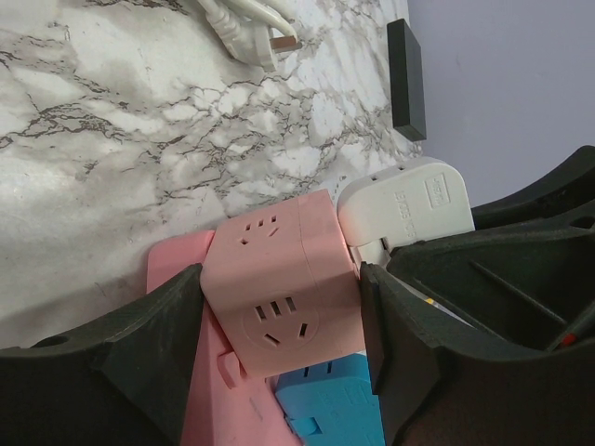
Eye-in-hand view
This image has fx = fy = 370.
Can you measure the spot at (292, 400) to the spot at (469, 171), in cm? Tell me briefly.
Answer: roughly 60.4 cm
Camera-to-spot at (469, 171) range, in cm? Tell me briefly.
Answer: About 66.7 cm.
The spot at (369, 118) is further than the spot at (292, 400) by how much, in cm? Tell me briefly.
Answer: I'd say 26.4 cm.
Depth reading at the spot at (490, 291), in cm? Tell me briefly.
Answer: Roughly 16.3 cm from the viewpoint.
